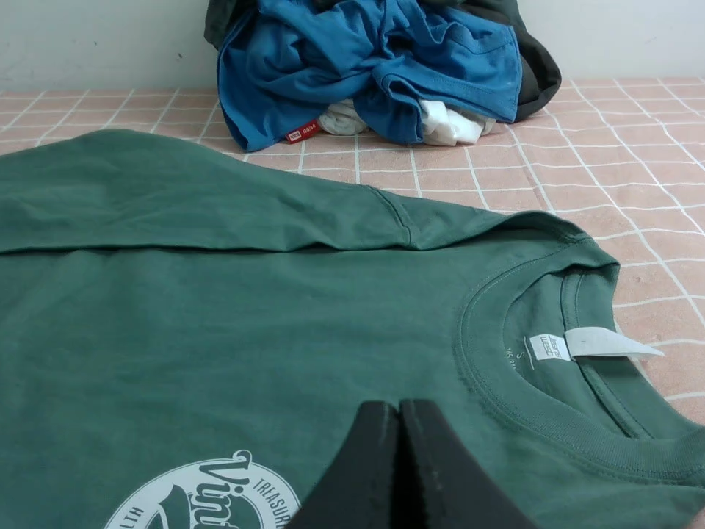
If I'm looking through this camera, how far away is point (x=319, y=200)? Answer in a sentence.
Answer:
The estimated depth of point (x=319, y=200) from the camera is 50.5 cm.
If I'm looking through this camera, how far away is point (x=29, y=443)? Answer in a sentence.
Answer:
The estimated depth of point (x=29, y=443) from the camera is 31.8 cm.
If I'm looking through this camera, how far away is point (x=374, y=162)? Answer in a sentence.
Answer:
The estimated depth of point (x=374, y=162) from the camera is 57.4 cm.
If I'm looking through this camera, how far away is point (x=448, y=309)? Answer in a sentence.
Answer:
The estimated depth of point (x=448, y=309) from the camera is 39.8 cm.
